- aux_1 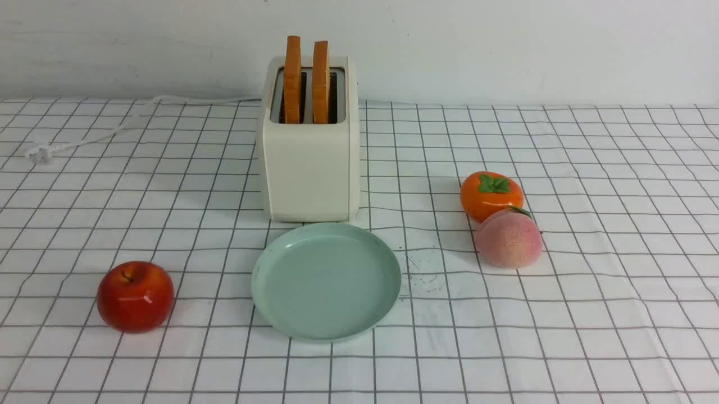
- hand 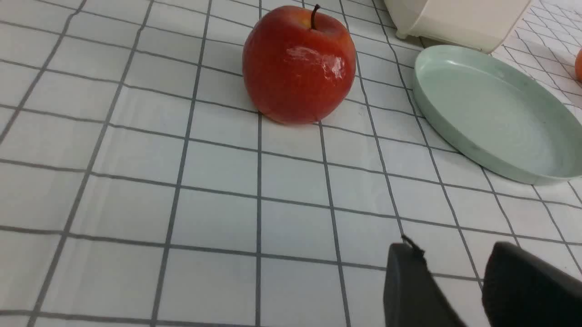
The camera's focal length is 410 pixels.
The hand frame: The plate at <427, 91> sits 0.38 m from the camera.
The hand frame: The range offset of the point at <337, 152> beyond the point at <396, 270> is 0.19 m.
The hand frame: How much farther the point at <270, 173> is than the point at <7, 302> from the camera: 0.10 m.
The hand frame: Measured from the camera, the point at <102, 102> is 0.26 m away.
